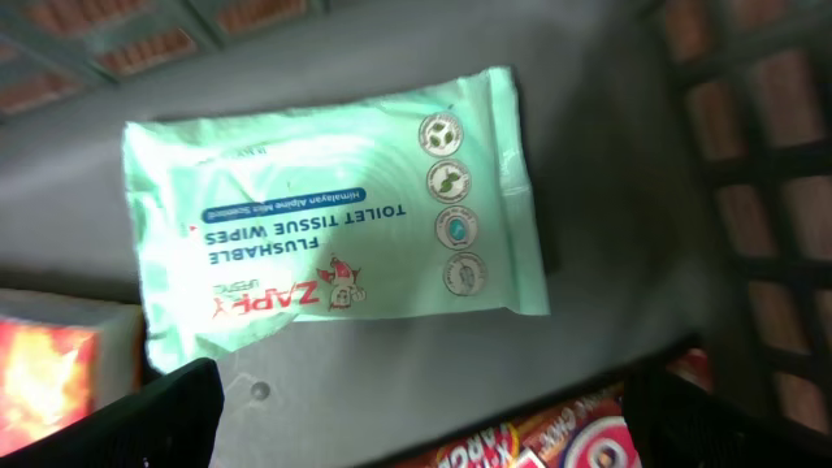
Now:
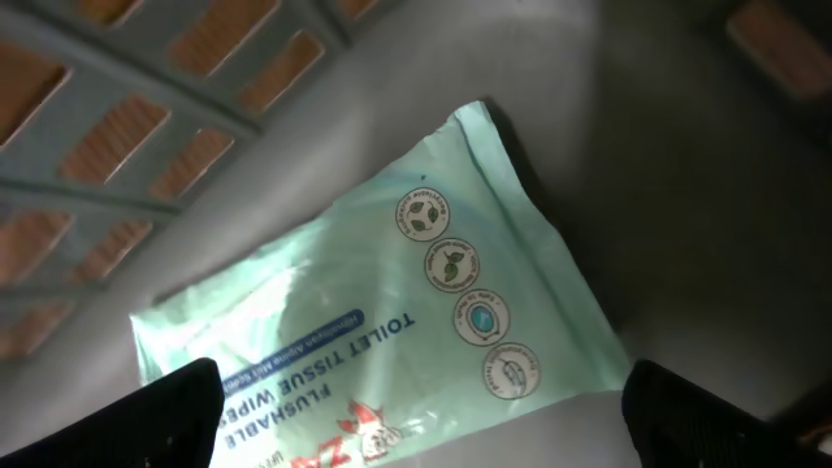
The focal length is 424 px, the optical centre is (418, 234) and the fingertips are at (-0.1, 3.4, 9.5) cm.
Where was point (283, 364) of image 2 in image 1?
[283, 210]
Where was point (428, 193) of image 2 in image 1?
[451, 119]
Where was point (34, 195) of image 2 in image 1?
out of view
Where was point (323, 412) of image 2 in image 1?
[306, 258]
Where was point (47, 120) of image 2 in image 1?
out of view
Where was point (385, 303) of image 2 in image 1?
[386, 192]
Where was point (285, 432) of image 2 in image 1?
[268, 265]
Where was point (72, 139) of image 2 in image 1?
out of view
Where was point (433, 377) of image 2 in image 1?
[407, 259]
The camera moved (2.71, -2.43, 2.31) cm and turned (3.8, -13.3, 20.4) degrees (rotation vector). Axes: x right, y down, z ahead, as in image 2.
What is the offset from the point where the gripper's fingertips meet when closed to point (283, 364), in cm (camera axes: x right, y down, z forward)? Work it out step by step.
Same point in image 1: (283, 210)
Lens distortion: small
With the camera's turn undone = (283, 210) rotated by (-3.8, 13.3, -20.4) degrees = (389, 268)
Shift in x = 389 - 283 = 106 px
Pixels from centre = 389 - 418 = -29 px
Depth = (focal length · move right - pixels from centre · move ahead) / shift = (424 · 2.71 - (-29) · 2.31) / 106 = (1149.04 - (-66.99)) / 106 = 1216.03 / 106 = 11.5 cm
Right of the camera = (x - centre x) · depth / focal length = (283 - 418) · 11.5 / 424 = -3.7 cm
Down from the camera = (y - centre y) · depth / focal length = (364 - 234) · 11.5 / 424 = 3.5 cm
From the fingertips = (right, down, depth) - fingertips = (-3.7, 3.5, 11.5) - (-0.1, 3.4, 9.5) = (-3.6, 0.1, 2.0) cm
If I closed now, would that point be between the fingertips? no
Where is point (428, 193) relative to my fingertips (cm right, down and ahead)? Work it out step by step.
Same point in image 1: (451, 119)
Lens distortion: small
With the camera's turn undone = (451, 119) rotated by (-3.8, 13.3, -20.4) degrees = (511, 123)
Shift in x = 511 - 428 = 83 px
Pixels from centre = 511 - 418 = 93 px
Depth = (focal length · move right - pixels from centre · move ahead) / shift = (424 · 2.71 - 93 · 2.31) / 83 = (1149.04 - 214.83) / 83 = 934.21 / 83 = 11.3 cm
Right of the camera = (x - centre x) · depth / focal length = (428 - 418) · 11.3 / 424 = 0.3 cm
Down from the camera = (y - centre y) · depth / focal length = (193 - 234) · 11.3 / 424 = -1.1 cm
From the fingertips = (right, down, depth) - fingertips = (0.3, -1.1, 11.3) - (-0.1, 3.4, 9.5) = (0.4, -4.5, 1.8) cm
If I closed now, would that point be between the fingertips? no
